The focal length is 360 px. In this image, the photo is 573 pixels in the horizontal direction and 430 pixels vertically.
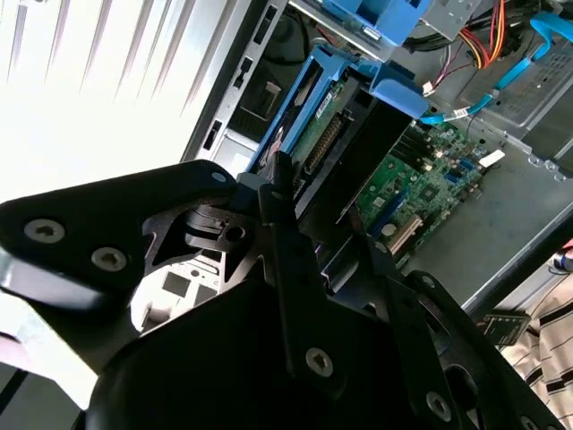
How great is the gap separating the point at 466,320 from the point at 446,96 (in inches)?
15.60

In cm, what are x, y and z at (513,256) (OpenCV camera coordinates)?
(25.1, 4.8, 38.7)

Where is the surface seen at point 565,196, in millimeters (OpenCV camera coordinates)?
(283, -17, 354)

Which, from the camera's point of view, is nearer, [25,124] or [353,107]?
[353,107]

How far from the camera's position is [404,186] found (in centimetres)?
48.0

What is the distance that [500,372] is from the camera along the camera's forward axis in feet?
0.306

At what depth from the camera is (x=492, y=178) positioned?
1.507 ft

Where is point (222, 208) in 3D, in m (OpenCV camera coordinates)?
(-0.019, -0.001, 0.105)

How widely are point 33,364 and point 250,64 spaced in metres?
0.236

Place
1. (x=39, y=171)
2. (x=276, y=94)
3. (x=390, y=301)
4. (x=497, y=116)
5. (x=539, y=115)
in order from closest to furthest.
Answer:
(x=390, y=301), (x=276, y=94), (x=539, y=115), (x=497, y=116), (x=39, y=171)

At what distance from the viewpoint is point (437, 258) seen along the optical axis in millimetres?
492

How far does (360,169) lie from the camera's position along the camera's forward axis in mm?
128

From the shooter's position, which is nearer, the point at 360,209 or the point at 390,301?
the point at 390,301

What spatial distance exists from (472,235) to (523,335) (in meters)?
0.537

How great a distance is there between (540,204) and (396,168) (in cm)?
16.4

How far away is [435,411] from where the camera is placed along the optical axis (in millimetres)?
69

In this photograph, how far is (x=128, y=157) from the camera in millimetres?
472

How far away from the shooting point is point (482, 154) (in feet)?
1.489

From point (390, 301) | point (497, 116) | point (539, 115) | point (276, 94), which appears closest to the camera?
point (390, 301)

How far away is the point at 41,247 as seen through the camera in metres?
0.065

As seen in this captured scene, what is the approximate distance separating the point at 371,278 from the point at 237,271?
41 mm

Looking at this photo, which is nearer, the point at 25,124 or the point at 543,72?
the point at 543,72
